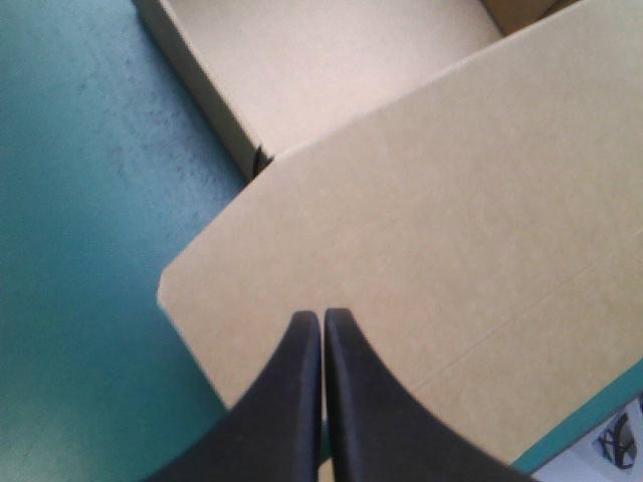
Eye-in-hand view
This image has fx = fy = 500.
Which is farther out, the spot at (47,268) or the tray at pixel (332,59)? The tray at pixel (332,59) is farther.
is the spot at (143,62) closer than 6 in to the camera no
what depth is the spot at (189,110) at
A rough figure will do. Approximately 39 cm.
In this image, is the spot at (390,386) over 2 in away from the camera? yes
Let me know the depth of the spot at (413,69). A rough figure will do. I'd say 43 cm.
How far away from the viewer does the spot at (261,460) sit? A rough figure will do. That's 6 cm.
